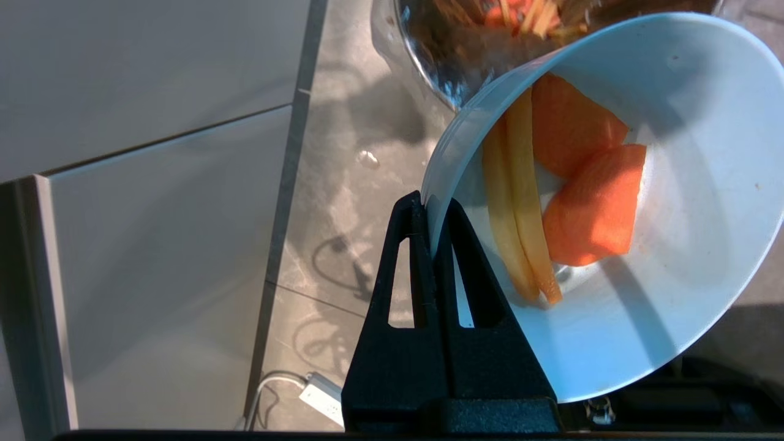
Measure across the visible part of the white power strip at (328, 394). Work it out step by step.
Real size ≈ 6.5 cm
Opposite edges: (318, 410), (336, 384)
Size in pixels = √((336 − 318)² + (410 − 384)²) = 32 px
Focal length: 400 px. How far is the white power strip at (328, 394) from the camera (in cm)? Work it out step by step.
Distance from the camera = focal length × real size / size in pixels = 400 × 6.5 / 32 = 81.2 cm
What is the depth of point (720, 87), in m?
0.106
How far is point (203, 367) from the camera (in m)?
0.508
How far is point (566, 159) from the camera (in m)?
0.140
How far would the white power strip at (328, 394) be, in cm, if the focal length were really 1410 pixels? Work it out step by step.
Distance from the camera = focal length × real size / size in pixels = 1410 × 6.5 / 32 = 286.4 cm
